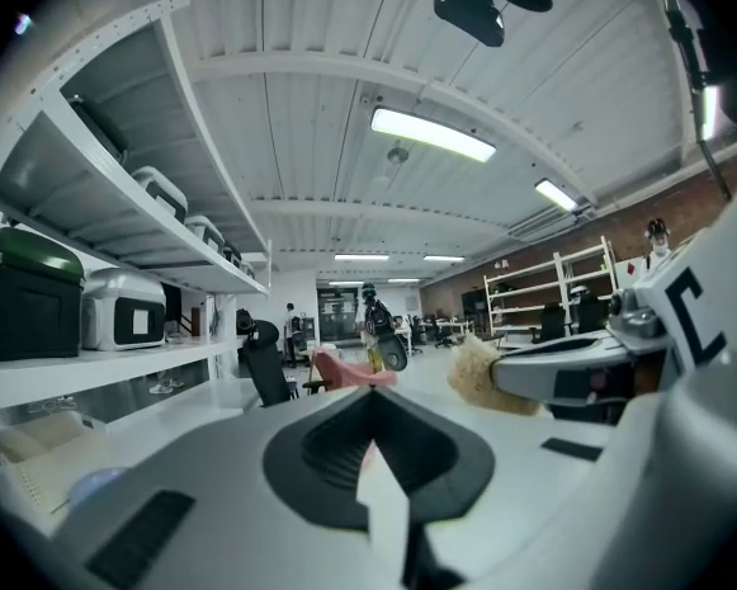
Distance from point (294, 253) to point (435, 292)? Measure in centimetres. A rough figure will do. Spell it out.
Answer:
four hundred forty-four centimetres
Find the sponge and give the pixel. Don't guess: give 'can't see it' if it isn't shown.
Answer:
(482, 374)
